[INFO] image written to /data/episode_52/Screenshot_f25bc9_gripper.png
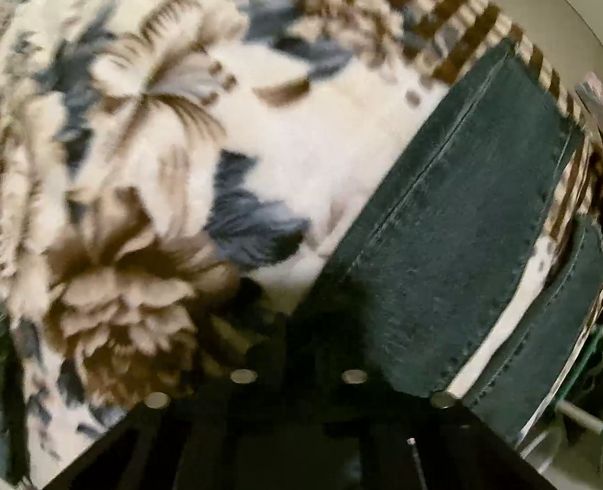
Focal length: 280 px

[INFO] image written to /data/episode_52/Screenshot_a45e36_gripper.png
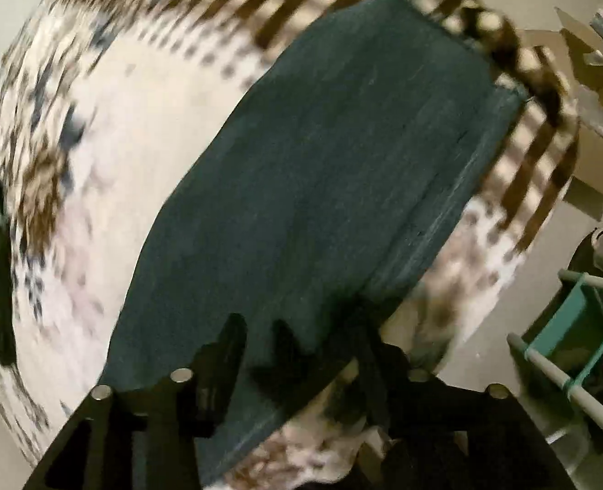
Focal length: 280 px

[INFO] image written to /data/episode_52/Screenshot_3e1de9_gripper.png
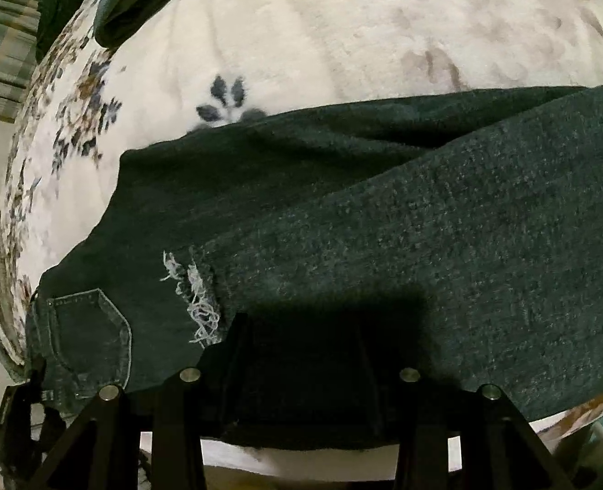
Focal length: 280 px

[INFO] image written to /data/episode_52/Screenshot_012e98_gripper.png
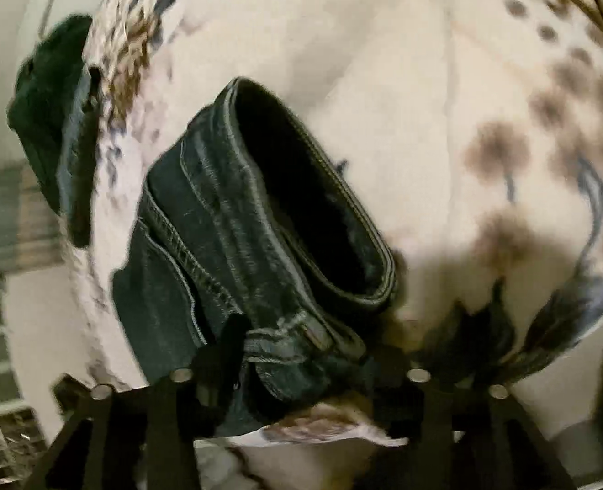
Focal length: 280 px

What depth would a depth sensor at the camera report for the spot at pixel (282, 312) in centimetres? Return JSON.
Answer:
{"answer_cm": 8.9}
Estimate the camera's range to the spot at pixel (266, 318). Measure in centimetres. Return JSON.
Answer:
{"answer_cm": 9.3}
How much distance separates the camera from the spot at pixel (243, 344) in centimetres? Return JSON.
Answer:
{"answer_cm": 9.7}
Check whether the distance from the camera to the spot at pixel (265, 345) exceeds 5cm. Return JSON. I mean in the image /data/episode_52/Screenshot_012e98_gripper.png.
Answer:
{"answer": true}
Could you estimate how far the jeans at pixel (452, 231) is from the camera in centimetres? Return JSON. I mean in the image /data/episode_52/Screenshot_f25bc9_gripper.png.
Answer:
{"answer_cm": 16.3}
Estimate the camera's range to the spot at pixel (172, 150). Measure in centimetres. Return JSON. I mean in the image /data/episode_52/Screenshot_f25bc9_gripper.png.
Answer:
{"answer_cm": 15.4}
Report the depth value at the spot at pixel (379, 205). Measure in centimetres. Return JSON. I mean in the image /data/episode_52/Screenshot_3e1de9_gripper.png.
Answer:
{"answer_cm": 10.8}
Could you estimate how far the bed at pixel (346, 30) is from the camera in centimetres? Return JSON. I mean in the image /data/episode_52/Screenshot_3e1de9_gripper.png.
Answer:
{"answer_cm": 12.1}
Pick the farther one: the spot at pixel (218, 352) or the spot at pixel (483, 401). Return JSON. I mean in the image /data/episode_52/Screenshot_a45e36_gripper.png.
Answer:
{"answer": "spot at pixel (218, 352)"}
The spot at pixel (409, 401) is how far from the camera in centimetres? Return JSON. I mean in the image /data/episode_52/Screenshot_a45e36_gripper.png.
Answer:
{"answer_cm": 6.3}
